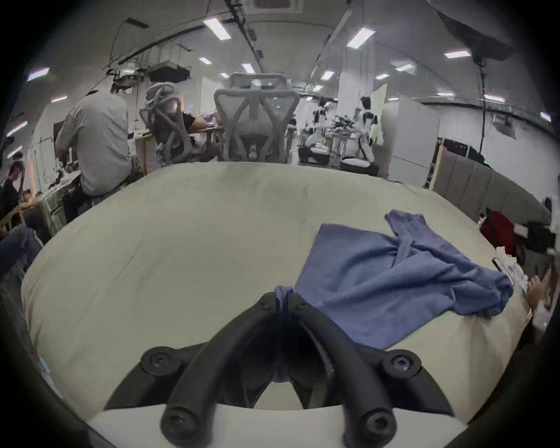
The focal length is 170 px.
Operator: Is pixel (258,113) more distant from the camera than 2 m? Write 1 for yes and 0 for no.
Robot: 0
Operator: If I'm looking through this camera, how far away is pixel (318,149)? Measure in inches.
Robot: 131.9 in
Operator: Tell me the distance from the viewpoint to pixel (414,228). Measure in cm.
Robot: 36.5 cm
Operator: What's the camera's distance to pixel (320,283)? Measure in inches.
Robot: 9.1 in
